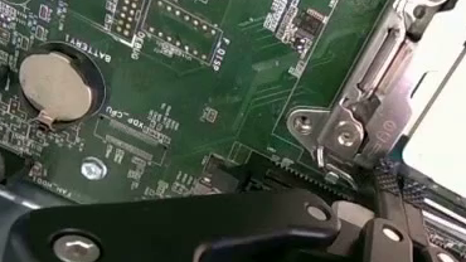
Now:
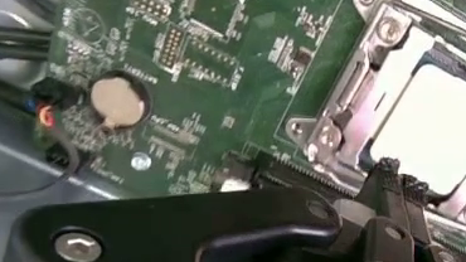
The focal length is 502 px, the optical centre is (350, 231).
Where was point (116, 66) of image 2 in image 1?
[54, 37]
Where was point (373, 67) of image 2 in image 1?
[410, 36]
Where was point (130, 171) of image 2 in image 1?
[80, 182]
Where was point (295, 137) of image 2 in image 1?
[300, 136]
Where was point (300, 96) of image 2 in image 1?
[307, 79]
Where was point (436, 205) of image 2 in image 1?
out of view
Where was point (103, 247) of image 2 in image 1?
on the gripper
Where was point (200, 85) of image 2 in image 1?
[170, 63]
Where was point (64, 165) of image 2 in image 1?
out of view
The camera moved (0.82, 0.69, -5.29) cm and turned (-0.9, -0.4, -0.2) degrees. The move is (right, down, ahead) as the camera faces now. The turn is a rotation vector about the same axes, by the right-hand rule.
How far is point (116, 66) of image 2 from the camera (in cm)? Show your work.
Same point in image 1: (54, 37)
Lens distortion: too large to triangulate
Depth ≈ 19.0 cm
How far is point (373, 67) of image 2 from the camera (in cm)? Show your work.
Same point in image 1: (410, 36)
Lens distortion: small
Corrected for the turn = (410, 36) rotated by (0.9, 0.4, 0.2) degrees = (415, 27)
Parallax in x = 415 - 373 = 42 px
Pixels from centre = 415 - 350 = 65 px
Depth = (focal length * move right - pixels from centre * move ahead) / parallax = (502 * 0.82 - 65 * (-5.29)) / 42 = (411.64 - (-343.85)) / 42 = 755.49 / 42 = 18.0 cm
